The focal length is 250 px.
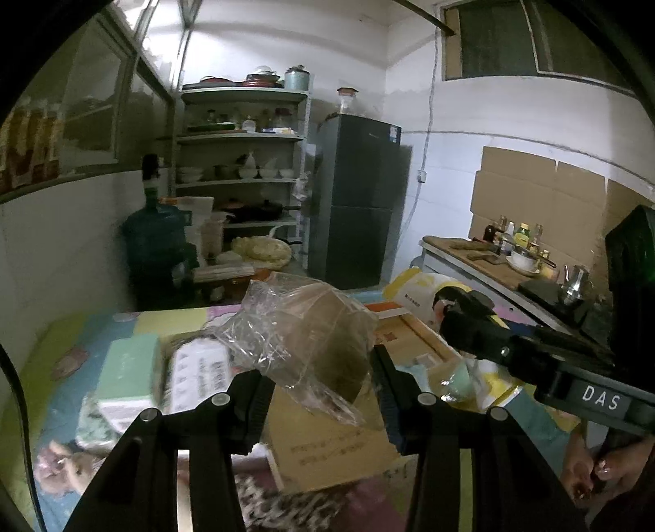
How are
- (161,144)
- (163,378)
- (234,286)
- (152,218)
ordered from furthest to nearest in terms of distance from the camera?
(161,144)
(234,286)
(152,218)
(163,378)

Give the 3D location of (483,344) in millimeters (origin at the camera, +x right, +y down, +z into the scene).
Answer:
(80, 30, 107)

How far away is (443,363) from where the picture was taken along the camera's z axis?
0.309 meters

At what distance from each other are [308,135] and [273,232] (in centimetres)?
126.4

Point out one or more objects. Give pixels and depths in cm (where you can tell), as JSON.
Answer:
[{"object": "clear plastic bag", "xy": [303, 332]}, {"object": "cardboard box", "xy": [328, 442], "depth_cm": 20.1}, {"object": "pale green packet", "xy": [129, 368], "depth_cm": 16.9}, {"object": "patchwork mat", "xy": [62, 348]}, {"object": "white printed packet", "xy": [201, 377], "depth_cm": 19.0}]

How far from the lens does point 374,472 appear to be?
0.534ft

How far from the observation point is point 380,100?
2018 mm

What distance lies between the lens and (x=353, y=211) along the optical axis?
6.255 feet

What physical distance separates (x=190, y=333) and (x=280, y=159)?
6.395 feet

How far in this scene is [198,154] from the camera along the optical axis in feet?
5.308

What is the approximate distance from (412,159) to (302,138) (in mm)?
957

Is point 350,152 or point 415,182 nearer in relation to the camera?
point 350,152

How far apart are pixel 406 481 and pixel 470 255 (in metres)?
1.095

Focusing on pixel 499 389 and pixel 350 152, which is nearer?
pixel 499 389

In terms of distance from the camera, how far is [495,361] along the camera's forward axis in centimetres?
10.0

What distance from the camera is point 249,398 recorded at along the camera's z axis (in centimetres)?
7.6

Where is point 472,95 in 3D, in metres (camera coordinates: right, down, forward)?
(1.037, -1.345, 1.157)

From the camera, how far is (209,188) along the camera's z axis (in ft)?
5.733
